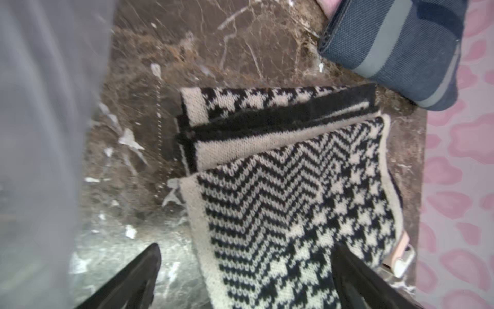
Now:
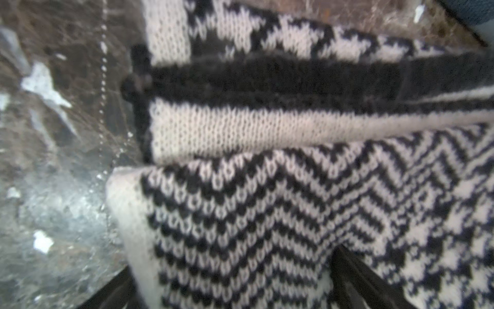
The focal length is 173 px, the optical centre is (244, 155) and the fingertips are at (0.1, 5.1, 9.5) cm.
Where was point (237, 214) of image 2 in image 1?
[241, 187]
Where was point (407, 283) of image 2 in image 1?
[339, 216]
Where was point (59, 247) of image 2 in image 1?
[140, 234]
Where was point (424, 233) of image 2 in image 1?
[341, 186]
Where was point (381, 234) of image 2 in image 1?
[318, 191]
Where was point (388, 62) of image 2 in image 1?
[302, 102]
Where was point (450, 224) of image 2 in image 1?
[353, 179]
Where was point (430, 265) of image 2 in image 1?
[348, 204]
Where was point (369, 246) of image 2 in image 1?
[315, 199]
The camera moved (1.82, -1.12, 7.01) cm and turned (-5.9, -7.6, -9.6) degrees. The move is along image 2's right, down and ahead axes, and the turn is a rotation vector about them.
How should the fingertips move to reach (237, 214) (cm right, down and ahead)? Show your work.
In image 1: (241, 187)
Lens distortion: small
Corrected for the turn = (241, 187) rotated by (5.9, 7.6, 9.6) degrees = (260, 170)
Shift in y = 170 − 214 = -44 px
Pixels from centre = 170 − 155 = 15 px
Depth = (focal length × move down − pixels from centre × move ahead) ÷ shift = (173 × (-1.12) − 15 × 7.01) ÷ (-44) = (-193.76 − 105.15) ÷ (-44) = -298.91 ÷ (-44) = 6.8 cm
Right of the camera = (x − centre x) × depth ÷ focal length = (237 − 244) × 6.8 ÷ 173 = -0.3 cm
Down from the camera = (y − centre y) × depth ÷ focal length = (214 − 155) × 6.8 ÷ 173 = 2.3 cm
Offset = (right, down, depth) − fingertips = (-0.3, 2.3, 6.8) − (0.1, 5.1, 9.5) = (-0.4, -2.8, -2.7) cm
Would the fingertips close on that exact spot? no
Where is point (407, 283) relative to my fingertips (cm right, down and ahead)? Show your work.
In image 1: (339, 216)
Lens distortion: small
Corrected for the turn = (339, 216) rotated by (5.9, 7.6, 9.6) degrees = (356, 218)
Shift in y = 218 − 283 = -65 px
Pixels from centre = 218 − 155 = 63 px
Depth = (focal length × move down − pixels from centre × move ahead) ÷ shift = (173 × (-1.12) − 63 × 7.01) ÷ (-65) = (-193.76 − 441.63) ÷ (-65) = -635.39 ÷ (-65) = 9.8 cm
Right of the camera ≈ 9.2 cm
Down from the camera ≈ 6.8 cm
Offset = (right, down, depth) − fingertips = (9.2, 6.8, 9.8) − (0.1, 5.1, 9.5) = (9.1, 1.7, 0.3) cm
Would the fingertips close on that exact spot? no
